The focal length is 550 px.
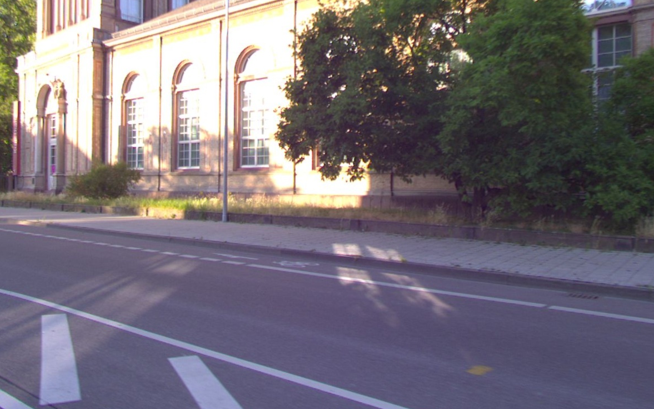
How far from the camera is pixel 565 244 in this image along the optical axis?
41.5 feet

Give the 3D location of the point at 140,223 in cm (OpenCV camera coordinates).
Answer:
(-667, 64, 1946)

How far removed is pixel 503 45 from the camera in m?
11.1

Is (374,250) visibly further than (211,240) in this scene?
No

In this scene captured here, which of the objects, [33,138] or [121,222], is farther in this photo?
[33,138]

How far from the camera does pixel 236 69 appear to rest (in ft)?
88.3

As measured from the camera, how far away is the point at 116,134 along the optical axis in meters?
33.0

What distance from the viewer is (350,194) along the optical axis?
2282 cm

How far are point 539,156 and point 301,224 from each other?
720 centimetres

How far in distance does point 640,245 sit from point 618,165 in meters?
1.65

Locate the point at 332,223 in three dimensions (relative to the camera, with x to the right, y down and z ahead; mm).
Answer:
(121, 524, 16376)

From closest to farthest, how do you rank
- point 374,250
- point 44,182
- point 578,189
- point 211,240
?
point 374,250 < point 578,189 < point 211,240 < point 44,182

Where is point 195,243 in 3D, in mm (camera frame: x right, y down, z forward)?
(-3407, 973, 14198)

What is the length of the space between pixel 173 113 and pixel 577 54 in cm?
2306

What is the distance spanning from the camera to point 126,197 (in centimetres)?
2713

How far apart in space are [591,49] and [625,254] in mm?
3987

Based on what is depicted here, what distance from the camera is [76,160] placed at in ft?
113

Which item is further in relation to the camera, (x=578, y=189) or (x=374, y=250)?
(x=578, y=189)

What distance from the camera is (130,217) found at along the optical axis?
71.8 ft

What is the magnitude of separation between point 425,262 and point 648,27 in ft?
37.5

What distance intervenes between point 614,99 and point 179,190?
21582 millimetres

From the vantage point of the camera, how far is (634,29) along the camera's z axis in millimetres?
16938

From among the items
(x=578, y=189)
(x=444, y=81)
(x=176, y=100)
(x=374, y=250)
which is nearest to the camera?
(x=374, y=250)
